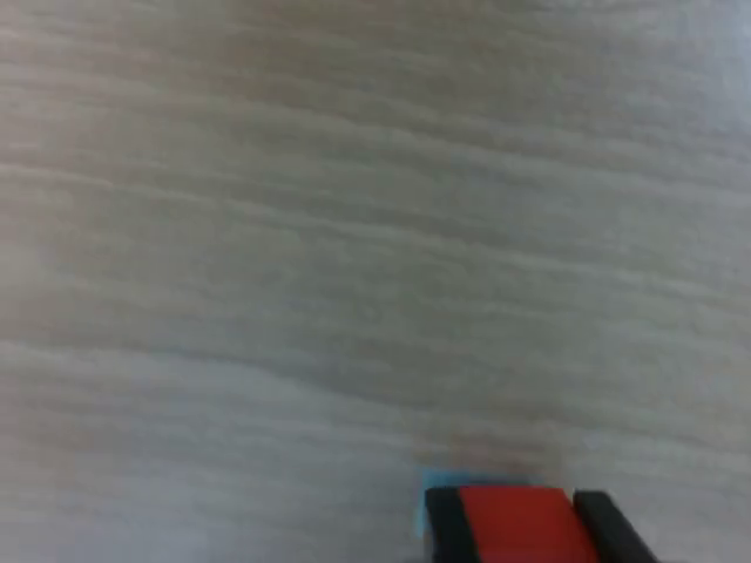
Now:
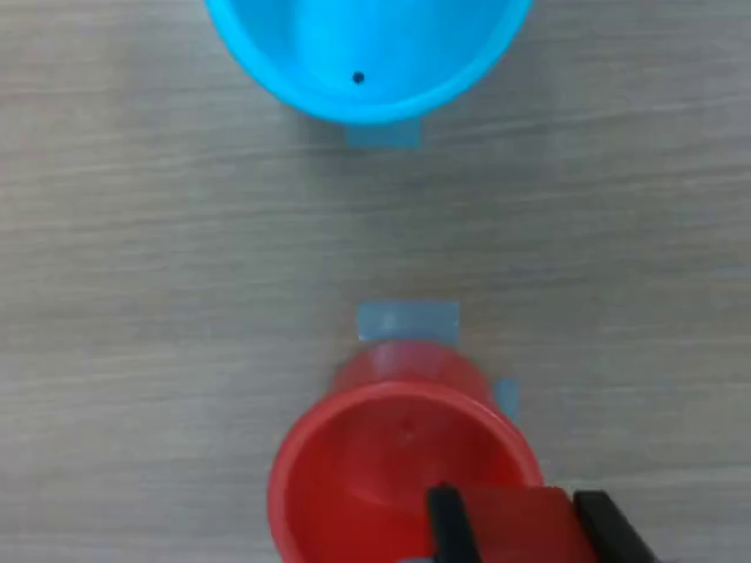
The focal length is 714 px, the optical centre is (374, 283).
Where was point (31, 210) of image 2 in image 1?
out of view
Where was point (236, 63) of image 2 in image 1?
out of view
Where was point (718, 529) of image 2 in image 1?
[194, 476]
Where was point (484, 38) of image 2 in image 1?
out of view
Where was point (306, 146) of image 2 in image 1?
out of view
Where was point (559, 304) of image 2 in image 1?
out of view
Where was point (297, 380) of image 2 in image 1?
out of view
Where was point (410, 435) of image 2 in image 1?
out of view
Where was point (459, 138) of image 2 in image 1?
out of view
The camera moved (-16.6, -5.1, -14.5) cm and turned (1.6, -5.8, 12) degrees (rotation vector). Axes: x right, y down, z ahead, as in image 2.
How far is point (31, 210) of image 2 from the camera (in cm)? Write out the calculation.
In image 1: out of view, so can't triangulate
Estimated depth ≈ 30.9 cm
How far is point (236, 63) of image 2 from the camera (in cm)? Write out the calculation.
In image 1: out of view, so can't triangulate
Estimated depth ≈ 28.9 cm
